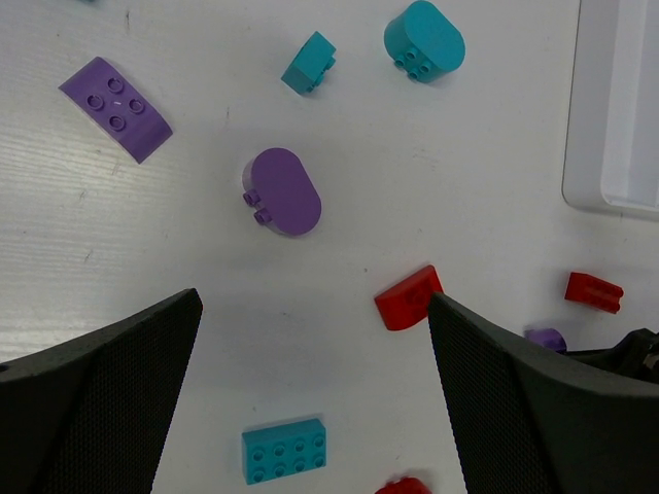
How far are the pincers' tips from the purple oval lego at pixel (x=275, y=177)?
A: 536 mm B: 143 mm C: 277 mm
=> B
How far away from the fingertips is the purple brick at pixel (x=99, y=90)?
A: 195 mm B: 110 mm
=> A
